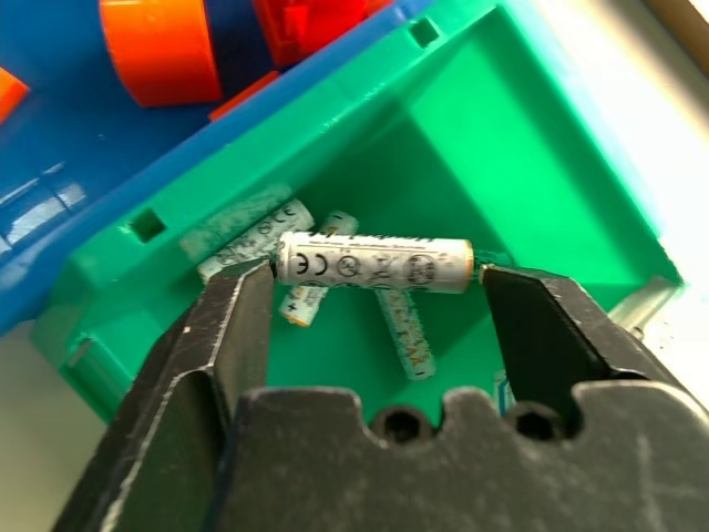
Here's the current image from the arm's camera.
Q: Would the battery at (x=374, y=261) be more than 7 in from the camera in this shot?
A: Nope
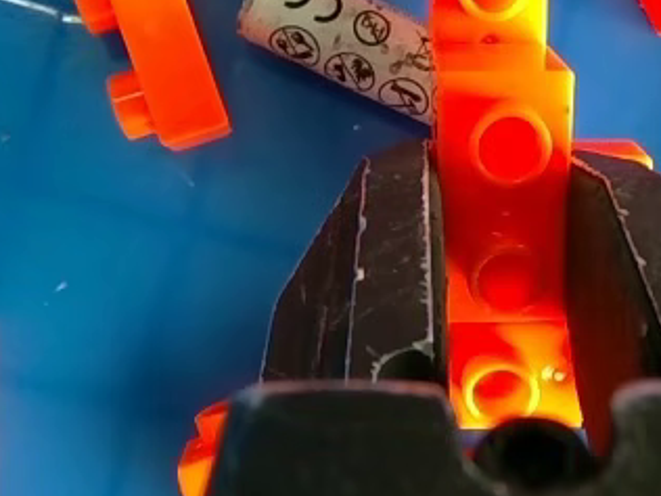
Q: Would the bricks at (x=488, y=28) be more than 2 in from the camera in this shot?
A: Yep
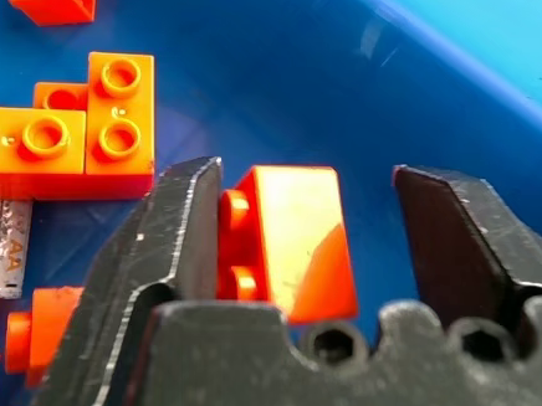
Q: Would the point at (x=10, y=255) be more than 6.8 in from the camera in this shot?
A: Nope
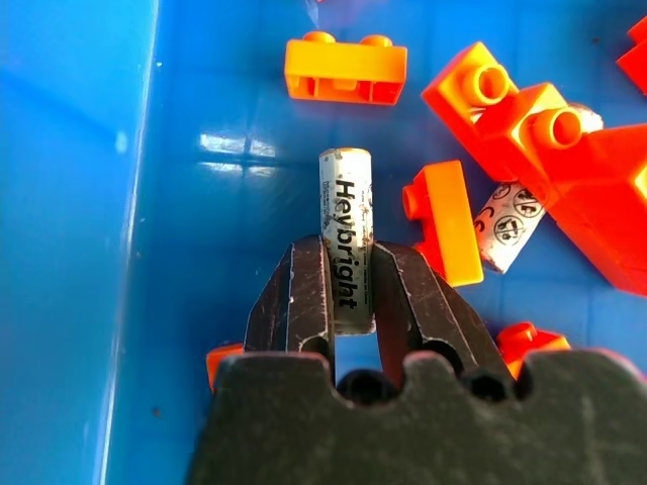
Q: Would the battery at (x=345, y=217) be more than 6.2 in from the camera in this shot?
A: Nope
